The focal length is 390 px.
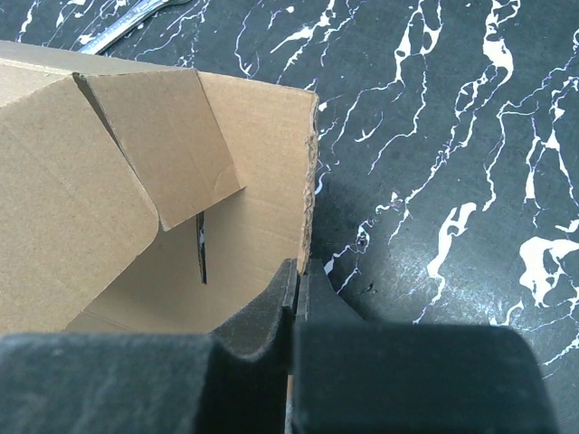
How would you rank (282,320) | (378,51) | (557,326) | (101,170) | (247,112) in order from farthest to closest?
(378,51)
(557,326)
(247,112)
(101,170)
(282,320)

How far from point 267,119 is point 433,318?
5.98 inches

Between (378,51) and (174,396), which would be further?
(378,51)

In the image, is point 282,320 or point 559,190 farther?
point 559,190

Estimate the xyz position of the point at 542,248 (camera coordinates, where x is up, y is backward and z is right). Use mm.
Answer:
(-18, -216, 148)

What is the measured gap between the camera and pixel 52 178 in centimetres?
11.8

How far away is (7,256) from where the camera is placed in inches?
4.31

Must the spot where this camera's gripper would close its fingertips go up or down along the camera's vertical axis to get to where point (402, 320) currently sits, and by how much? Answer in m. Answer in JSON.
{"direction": "down", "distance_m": 0.044}

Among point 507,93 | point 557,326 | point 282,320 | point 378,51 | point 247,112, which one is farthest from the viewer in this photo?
point 378,51

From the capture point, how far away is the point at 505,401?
2.9 cm

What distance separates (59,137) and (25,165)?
0.012 metres

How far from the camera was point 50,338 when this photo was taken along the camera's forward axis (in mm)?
35

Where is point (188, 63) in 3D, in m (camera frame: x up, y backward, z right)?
(0.124, -0.325, -0.081)

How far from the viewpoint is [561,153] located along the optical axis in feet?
0.735

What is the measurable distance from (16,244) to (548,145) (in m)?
0.265

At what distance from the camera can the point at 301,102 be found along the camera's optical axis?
0.524 ft

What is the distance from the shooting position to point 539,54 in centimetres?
24.1

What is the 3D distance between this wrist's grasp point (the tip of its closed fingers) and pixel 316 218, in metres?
0.117

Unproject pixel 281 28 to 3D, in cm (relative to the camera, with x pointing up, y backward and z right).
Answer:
(14.6, -30.6, -0.5)

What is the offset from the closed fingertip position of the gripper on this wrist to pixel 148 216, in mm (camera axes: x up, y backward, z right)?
(19, 2, -56)

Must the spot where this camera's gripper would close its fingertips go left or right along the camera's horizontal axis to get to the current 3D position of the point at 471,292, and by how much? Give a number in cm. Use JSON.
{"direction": "right", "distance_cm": 10.3}

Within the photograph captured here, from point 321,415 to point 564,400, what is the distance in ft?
0.781

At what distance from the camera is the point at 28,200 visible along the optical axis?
4.46 inches

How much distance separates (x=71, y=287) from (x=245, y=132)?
89 millimetres

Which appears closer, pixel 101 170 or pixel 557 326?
pixel 101 170

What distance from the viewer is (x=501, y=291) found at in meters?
0.218

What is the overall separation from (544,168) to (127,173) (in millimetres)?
228
